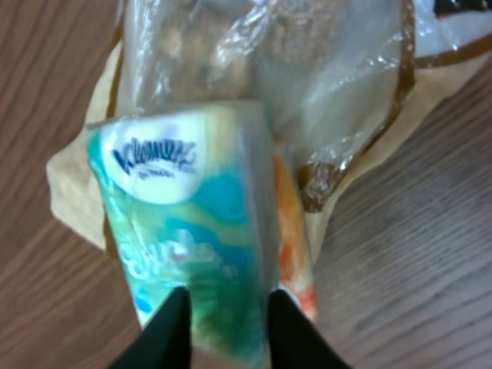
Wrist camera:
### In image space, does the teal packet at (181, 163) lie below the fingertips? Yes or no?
no

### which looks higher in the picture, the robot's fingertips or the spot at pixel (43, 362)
the robot's fingertips

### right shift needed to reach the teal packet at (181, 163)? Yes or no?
no

